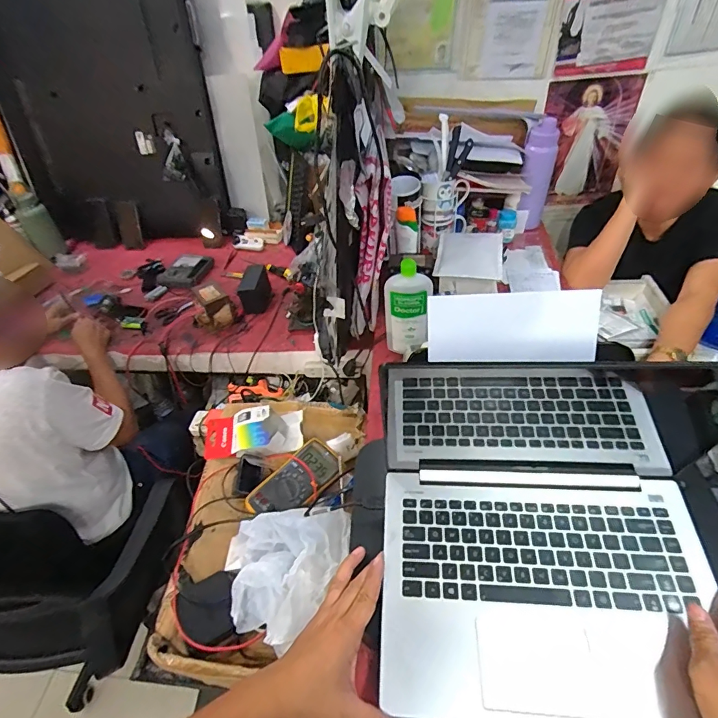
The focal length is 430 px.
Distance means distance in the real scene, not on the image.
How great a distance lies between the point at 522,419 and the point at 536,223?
79.4 centimetres

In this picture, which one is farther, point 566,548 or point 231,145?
point 231,145

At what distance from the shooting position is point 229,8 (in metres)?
1.194

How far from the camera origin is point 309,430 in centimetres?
86.1

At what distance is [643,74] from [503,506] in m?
1.145

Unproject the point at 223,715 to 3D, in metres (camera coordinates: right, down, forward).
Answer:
(-0.121, 0.321, 0.385)

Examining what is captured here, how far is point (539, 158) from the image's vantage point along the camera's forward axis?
1050 millimetres

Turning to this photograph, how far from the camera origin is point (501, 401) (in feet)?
1.904

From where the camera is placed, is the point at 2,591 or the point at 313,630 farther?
the point at 2,591

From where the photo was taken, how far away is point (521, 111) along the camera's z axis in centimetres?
107.8

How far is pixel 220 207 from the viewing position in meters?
1.447

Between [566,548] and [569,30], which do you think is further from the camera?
[569,30]

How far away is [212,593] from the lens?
65.9cm

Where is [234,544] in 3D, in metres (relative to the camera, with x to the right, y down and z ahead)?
(-0.205, 0.305, 0.705)

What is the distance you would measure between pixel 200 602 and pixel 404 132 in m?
1.096

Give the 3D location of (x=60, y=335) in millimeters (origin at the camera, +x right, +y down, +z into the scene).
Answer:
(-854, -68, 1227)

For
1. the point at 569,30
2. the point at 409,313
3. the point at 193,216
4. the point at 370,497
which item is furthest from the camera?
the point at 193,216

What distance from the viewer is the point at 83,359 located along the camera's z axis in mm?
1203

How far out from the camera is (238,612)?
0.614 m

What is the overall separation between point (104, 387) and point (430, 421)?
100.9cm

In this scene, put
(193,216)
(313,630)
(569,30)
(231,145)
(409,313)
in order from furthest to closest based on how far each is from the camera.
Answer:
(193,216) → (231,145) → (569,30) → (409,313) → (313,630)

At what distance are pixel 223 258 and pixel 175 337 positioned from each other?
0.421 meters

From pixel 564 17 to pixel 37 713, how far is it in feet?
7.287
